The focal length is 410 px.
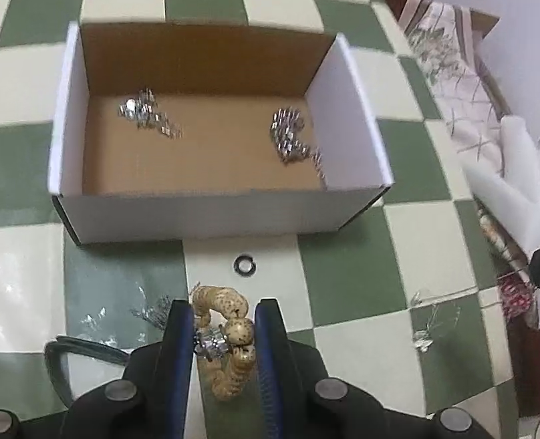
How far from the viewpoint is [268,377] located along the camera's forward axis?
0.308 ft

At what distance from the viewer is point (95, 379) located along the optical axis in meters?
0.208

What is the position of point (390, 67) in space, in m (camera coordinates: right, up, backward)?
(0.121, 0.146, -0.371)

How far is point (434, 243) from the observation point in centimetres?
30.8

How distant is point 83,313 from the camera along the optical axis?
0.220 metres

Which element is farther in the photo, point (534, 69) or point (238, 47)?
point (534, 69)

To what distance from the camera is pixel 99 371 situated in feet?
0.691

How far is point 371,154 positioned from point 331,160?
55 millimetres

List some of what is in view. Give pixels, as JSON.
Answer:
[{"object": "beige beaded bracelet", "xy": [233, 352]}]

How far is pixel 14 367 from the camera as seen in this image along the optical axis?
0.640 feet

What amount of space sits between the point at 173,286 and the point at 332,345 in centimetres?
10.8

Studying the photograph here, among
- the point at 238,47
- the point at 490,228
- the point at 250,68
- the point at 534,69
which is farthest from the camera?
the point at 534,69

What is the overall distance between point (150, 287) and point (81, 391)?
0.249 feet

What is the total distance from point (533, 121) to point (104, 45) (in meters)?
0.907

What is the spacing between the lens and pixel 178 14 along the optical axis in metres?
0.325

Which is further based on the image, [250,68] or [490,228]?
[490,228]

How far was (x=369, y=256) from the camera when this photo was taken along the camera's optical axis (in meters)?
0.287

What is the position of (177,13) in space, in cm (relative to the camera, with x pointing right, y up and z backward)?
(-7.9, 18.4, -32.6)
